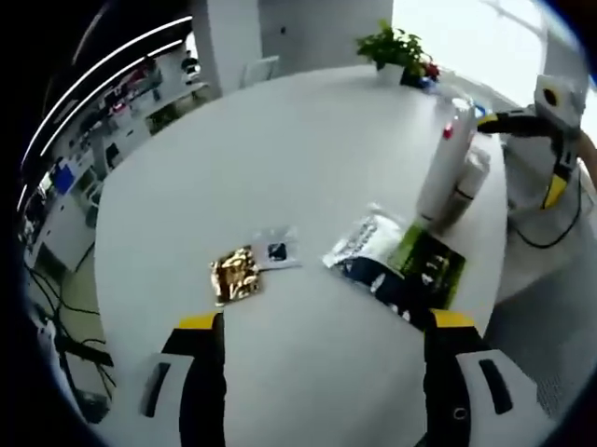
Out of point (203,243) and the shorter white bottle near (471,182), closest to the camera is the shorter white bottle near (471,182).
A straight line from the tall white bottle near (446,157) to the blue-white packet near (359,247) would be 14.2cm long.
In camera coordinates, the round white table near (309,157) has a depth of 34.7cm.
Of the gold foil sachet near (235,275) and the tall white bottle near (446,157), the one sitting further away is the gold foil sachet.
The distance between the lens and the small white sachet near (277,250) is 23.7cm.
